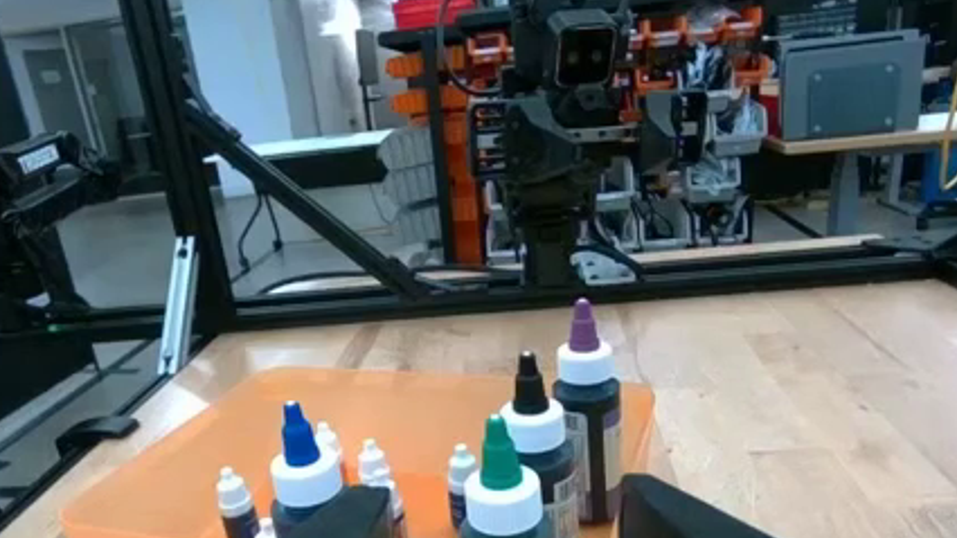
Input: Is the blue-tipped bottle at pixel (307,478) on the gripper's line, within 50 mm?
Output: no
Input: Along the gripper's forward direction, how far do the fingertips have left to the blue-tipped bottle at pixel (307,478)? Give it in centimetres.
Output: The blue-tipped bottle at pixel (307,478): 16.4 cm.
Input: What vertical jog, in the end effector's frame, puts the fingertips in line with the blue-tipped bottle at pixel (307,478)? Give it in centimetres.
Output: Move the gripper 8.6 cm down.
